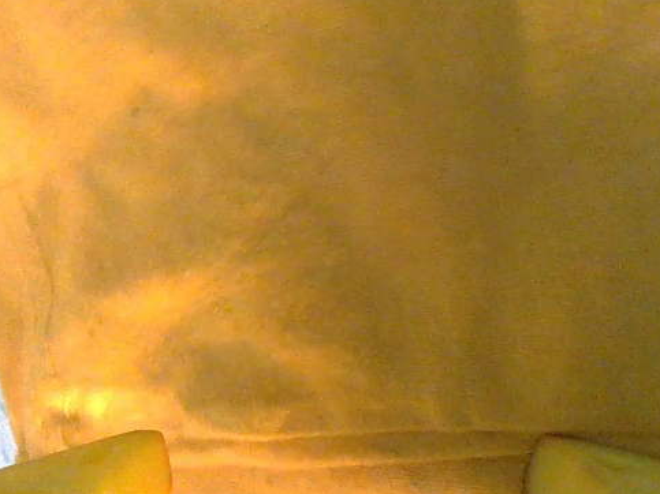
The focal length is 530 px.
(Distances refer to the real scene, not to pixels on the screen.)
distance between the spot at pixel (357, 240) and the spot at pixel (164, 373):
4.8 cm
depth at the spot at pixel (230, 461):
10.7 cm
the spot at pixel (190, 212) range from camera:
10.3 cm
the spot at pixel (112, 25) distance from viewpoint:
10.5 cm
